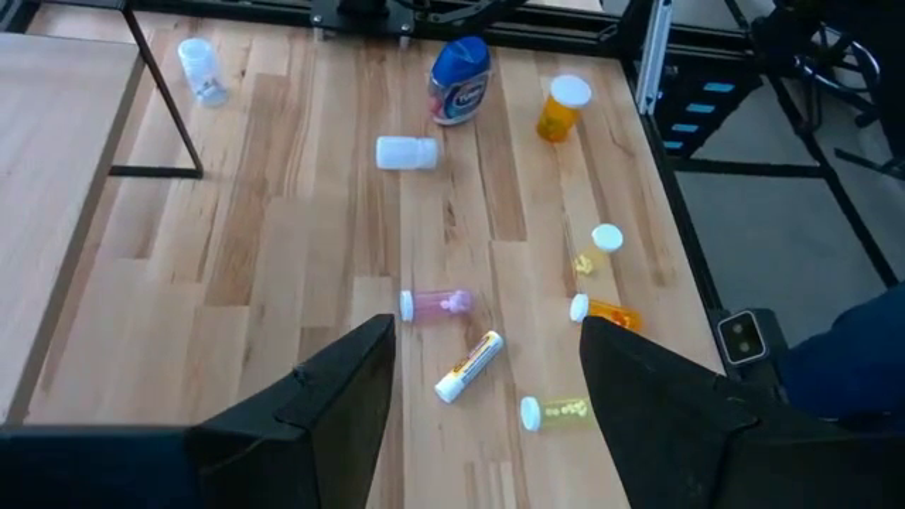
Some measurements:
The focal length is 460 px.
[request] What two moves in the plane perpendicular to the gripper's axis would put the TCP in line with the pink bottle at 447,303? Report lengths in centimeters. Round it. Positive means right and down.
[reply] [-2, 13]
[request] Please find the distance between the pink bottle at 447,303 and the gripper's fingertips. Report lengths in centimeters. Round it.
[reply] 32
